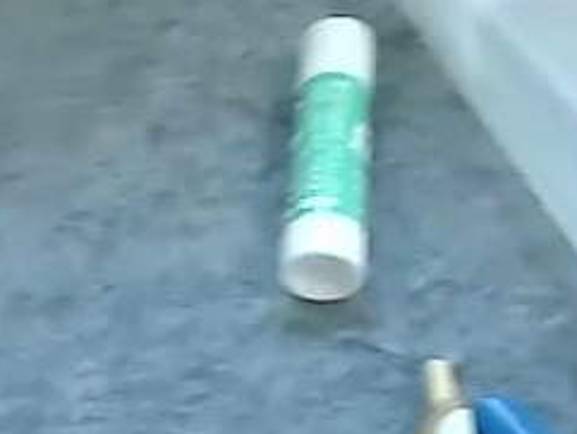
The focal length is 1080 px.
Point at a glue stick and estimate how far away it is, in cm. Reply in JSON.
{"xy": [324, 255], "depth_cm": 26.8}
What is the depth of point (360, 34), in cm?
31.7
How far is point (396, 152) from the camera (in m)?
0.311
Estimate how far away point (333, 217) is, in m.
0.274
